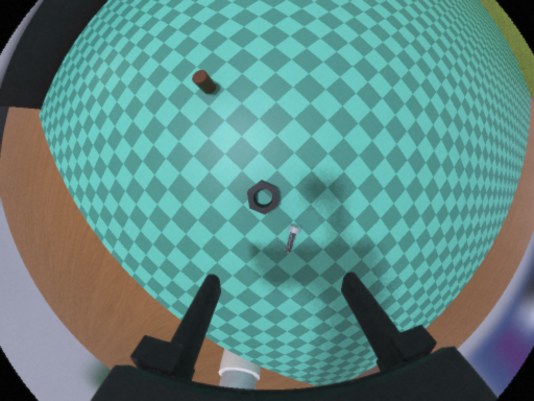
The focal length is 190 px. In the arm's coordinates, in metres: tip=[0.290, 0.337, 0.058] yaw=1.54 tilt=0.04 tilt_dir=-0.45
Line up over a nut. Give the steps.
Nut: pixel (263, 208)
Spot straight below the gripper: (278, 233)
Error right in the image ≈ -0.017 m
Error up in the image ≈ 0.035 m
Image right, in the arm's axes = (cos(yaw), sin(yaw)) = (cos(1.54), sin(1.54)) = (0.031, 1.000)
Image up, in the arm's axes = (-sin(yaw), cos(yaw)) = (-1.000, 0.031)
Move = error right · image right + error up · image up = -0.017 · (0.031, 1.000) + 0.035 · (-1.000, 0.031) = (-0.036, -0.016) m
New position = tip + move = (0.290, 0.337) + (-0.036, -0.016) = (0.254, 0.321) m
Length of the move = √((-0.036)² + (-0.016)²) = 0.039 m
Already lined up (within 0.02 m)? 0.039 ≥ 0.02, so no
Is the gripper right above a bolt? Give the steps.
Bolt: pixel (293, 231)
Spot straight below the gripper: (278, 233)
Error right in the image ≈ 0.017 m
Error up in the image ≈ 0.009 m
Image right, in the arm's axes = (cos(yaw), sin(yaw)) = (cos(1.54), sin(1.54)) = (0.031, 1.000)
Image up, in the arm's axes = (-sin(yaw), cos(yaw)) = (-1.000, 0.031)
Move = error right · image right + error up · image up = 0.017 · (0.031, 1.000) + 0.009 · (-1.000, 0.031) = (-0.008, 0.017) m
New position = tip + move = (0.290, 0.337) + (-0.008, 0.017) = (0.282, 0.354) m
Length of the move = √((-0.008)² + 0.017²) = 0.019 m
Lined up (within 0.02 m)? 0.019 < 0.02, so yes
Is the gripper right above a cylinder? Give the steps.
Cylinder: pixel (203, 81)
Spot straight below the gripper: (278, 233)
Error right in the image ≈ -0.077 m
Error up in the image ≈ 0.172 m
Image right, in the arm's axes = (cos(yaw), sin(yaw)) = (cos(1.54), sin(1.54)) = (0.031, 1.000)
Image up, in the arm's axes = (-sin(yaw), cos(yaw)) = (-1.000, 0.031)
Move = error right · image right + error up · image up = -0.077 · (0.031, 1.000) + 0.172 · (-1.000, 0.031) = (-0.174, -0.072) m
New position = tip + move = (0.290, 0.337) + (-0.174, -0.072) = (0.116, 0.265) m
Length of the move = √((-0.174)² + (-0.072)²) = 0.188 m
Lined up (within 0.02 m)? 0.188 ≥ 0.02, so no
